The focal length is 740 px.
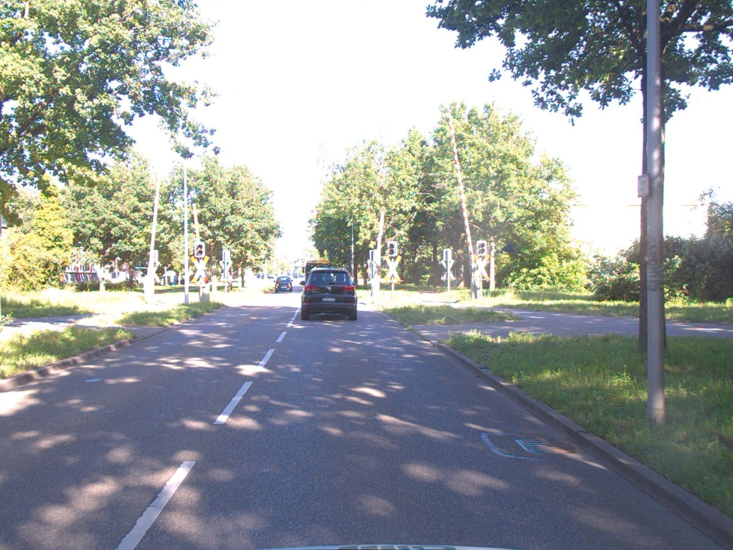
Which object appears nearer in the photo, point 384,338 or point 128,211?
point 384,338

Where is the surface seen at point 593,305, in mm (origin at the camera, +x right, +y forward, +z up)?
(8693, 28440, -1105)

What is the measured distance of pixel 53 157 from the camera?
683 inches

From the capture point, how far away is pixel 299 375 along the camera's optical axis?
439 inches

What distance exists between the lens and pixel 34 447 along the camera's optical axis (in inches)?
270

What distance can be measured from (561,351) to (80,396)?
24.5 feet

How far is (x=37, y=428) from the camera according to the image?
776cm

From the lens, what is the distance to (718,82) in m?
12.7

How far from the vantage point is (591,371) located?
9.69m

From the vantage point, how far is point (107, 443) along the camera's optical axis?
22.5 feet

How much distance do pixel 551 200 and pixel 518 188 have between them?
367 cm

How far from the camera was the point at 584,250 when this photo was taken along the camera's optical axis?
56441 millimetres

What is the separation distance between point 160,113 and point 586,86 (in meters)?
10.4

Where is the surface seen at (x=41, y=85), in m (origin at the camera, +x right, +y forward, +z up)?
(-6.71, 15.19, 3.73)

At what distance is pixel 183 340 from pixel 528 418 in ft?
38.4

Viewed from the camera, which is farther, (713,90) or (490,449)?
(713,90)

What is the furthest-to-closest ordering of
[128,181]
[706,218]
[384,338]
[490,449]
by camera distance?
[128,181], [706,218], [384,338], [490,449]

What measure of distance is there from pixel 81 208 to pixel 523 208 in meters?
37.5

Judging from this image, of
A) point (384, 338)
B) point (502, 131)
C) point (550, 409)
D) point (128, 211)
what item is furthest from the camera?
point (128, 211)

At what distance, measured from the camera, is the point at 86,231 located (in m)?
53.5

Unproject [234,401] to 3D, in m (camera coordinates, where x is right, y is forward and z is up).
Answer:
(-1.57, 8.81, -1.44)

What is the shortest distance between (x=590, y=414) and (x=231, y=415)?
12.4 feet

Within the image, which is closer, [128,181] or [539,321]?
[539,321]
